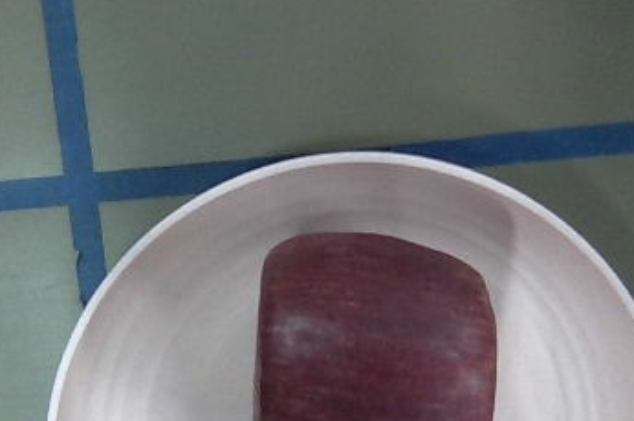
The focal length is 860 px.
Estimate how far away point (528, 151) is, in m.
0.277
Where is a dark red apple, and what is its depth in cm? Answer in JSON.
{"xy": [378, 345], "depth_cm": 21.0}
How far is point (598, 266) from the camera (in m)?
0.256
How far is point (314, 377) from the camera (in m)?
0.210
